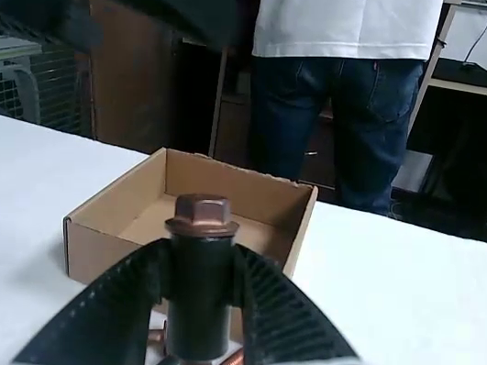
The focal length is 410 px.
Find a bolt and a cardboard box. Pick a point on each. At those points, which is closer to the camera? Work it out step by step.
Bolt: at (203, 215), depth ≈ 12.5 cm
Cardboard box: at (126, 215), depth ≈ 37.0 cm
Comparison: 12.5 < 37.0
Closer to the camera: bolt
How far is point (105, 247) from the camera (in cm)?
28.7
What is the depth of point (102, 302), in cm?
10.2
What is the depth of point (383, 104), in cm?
88.9
